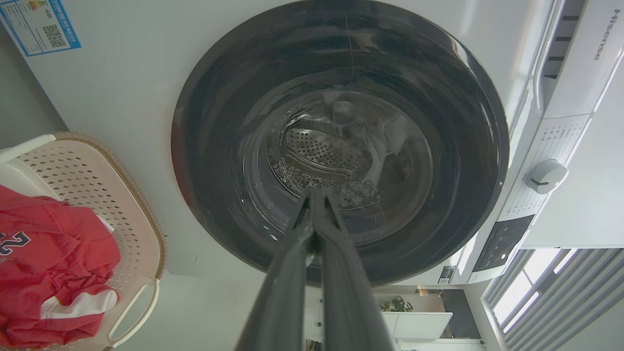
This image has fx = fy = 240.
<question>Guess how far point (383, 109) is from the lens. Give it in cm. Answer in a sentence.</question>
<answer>From the lens, point (383, 109) is about 32.3 cm away.</answer>
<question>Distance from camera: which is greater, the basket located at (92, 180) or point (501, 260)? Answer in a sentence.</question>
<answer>Of the basket located at (92, 180) and point (501, 260), the one with the larger depth is point (501, 260).</answer>
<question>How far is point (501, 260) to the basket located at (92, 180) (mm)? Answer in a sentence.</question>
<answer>The Euclidean distance from point (501, 260) to the basket located at (92, 180) measures 781 mm.</answer>
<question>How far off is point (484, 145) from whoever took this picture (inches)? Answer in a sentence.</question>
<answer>Point (484, 145) lies at roughly 11.5 in from the camera.</answer>
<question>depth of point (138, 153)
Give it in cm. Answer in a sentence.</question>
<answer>Point (138, 153) has a depth from the camera of 38.9 cm.</answer>
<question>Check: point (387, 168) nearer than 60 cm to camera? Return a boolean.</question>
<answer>true</answer>
